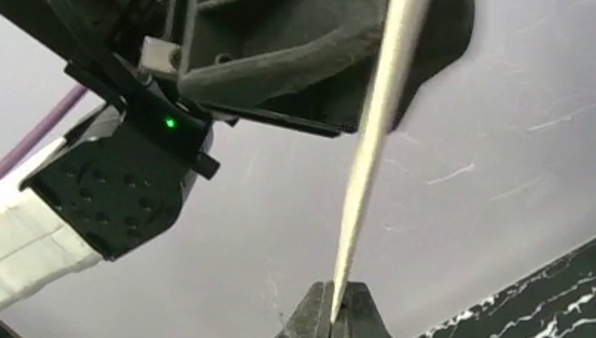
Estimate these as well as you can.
**Question:** Compare the depth of pixel (37,208) and pixel (104,325); which is closer to the camera?
**Answer:** pixel (37,208)

**Question:** Check if pixel (204,328) is closer to camera than pixel (192,78). Answer yes or no.
**Answer:** no

**Question:** Pixel (567,223) vs pixel (117,53): is the first one nearer the camera? Answer yes or no.
**Answer:** no

**Question:** Between pixel (104,325) and pixel (204,328), how far is it (inches)? Number only.
**Answer:** 4.7

**Question:** Can you tell how far pixel (186,24) is from the camera (inches)? Number only.
**Answer:** 7.7

**Question:** Any idea how far pixel (37,208) is from pixel (117,53) (inches)? Number only.
**Answer:** 3.7

